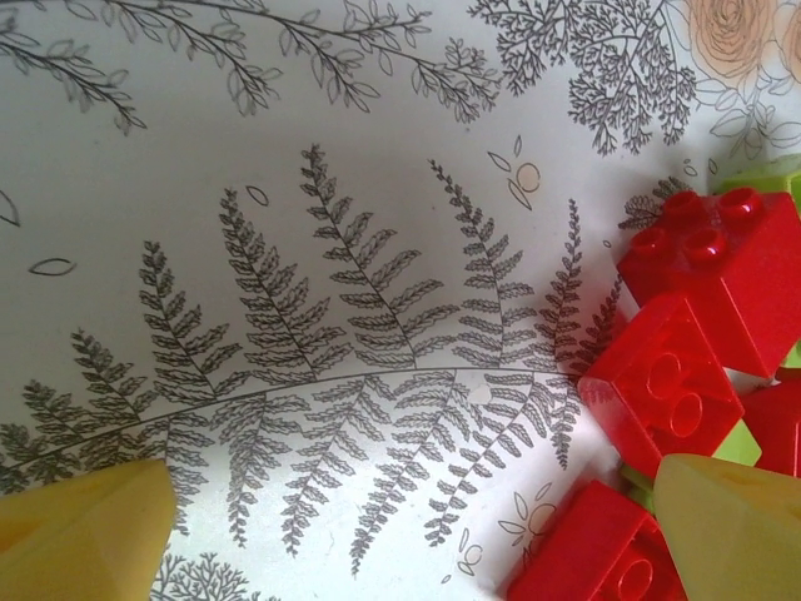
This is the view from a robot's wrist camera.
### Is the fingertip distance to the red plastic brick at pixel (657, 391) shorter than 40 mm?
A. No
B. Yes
A. No

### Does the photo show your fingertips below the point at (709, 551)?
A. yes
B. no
B. no

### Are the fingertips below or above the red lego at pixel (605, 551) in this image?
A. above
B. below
A. above

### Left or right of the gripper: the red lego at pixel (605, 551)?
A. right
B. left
A. right

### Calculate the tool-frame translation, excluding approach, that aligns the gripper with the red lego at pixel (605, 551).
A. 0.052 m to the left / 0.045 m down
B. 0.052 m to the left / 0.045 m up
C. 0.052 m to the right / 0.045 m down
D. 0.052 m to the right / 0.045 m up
C. 0.052 m to the right / 0.045 m down

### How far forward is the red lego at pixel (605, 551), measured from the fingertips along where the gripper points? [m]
0.018 m

